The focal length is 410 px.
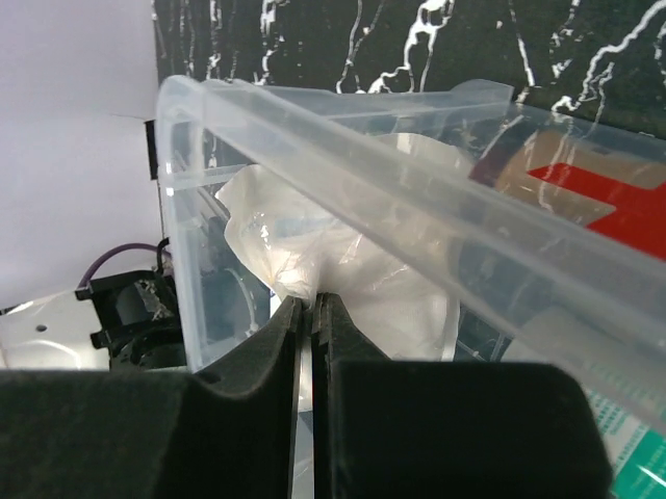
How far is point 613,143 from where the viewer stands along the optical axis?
130 mm

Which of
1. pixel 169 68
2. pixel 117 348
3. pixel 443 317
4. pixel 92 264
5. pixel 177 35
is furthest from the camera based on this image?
pixel 92 264

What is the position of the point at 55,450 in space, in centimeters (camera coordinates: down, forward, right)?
(1.4, 2.9, -2.0)

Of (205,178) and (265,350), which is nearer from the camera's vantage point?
(265,350)

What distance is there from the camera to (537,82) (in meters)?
0.146

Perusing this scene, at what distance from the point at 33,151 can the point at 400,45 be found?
0.512 meters

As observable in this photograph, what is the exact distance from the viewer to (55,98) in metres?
0.479

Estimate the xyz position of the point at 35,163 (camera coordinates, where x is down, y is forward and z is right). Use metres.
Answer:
(-0.114, 0.513, -0.378)

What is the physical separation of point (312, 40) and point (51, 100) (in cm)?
40.3

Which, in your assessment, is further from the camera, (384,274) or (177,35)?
(177,35)

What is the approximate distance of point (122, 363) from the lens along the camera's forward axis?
1.067 feet

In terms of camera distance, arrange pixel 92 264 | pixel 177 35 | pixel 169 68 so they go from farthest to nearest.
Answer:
pixel 92 264
pixel 169 68
pixel 177 35

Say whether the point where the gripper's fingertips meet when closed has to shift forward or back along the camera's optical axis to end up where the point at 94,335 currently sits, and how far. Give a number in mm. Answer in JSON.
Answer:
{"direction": "forward", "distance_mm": 156}

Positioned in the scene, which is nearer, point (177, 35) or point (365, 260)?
point (365, 260)

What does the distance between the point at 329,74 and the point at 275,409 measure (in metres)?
0.212

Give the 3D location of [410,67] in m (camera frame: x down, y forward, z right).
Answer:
(-0.086, 0.189, 0.036)

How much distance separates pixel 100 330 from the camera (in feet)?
1.021

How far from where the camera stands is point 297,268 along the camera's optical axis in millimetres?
134

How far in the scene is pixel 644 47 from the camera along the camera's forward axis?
120 mm

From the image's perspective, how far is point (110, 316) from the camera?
1.053 ft

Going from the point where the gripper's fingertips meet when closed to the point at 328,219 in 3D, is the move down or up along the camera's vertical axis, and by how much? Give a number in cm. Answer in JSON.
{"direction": "up", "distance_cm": 2.8}

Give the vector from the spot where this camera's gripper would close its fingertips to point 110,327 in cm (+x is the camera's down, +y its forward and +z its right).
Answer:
(4.1, 16.5, -16.4)

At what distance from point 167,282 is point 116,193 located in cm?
31.5

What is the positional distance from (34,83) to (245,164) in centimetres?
48.2

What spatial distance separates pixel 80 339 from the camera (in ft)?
0.990

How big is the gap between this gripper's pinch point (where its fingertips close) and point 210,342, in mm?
44

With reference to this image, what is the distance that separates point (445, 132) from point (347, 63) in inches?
4.32
